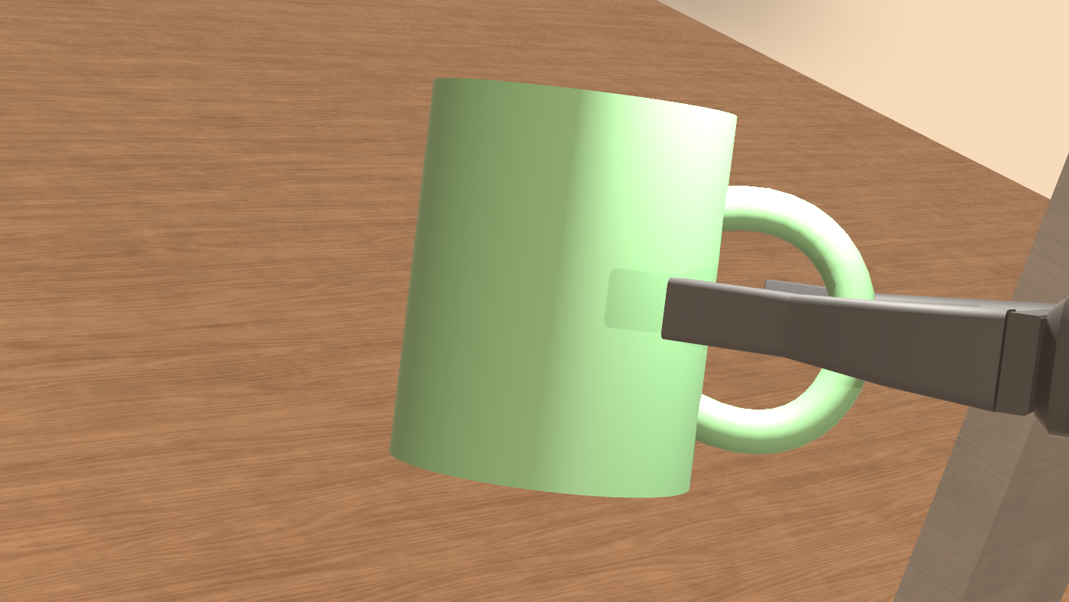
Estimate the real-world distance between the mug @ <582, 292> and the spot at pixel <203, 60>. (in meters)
3.75 metres
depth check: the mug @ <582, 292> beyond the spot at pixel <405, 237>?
no
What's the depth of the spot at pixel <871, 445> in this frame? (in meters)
3.15 metres
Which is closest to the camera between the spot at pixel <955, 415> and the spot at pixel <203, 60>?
the spot at pixel <955, 415>
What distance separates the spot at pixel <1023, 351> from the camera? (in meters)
0.34 metres
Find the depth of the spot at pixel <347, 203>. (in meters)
3.51 metres
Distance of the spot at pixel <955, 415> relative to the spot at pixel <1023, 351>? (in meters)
3.10 metres
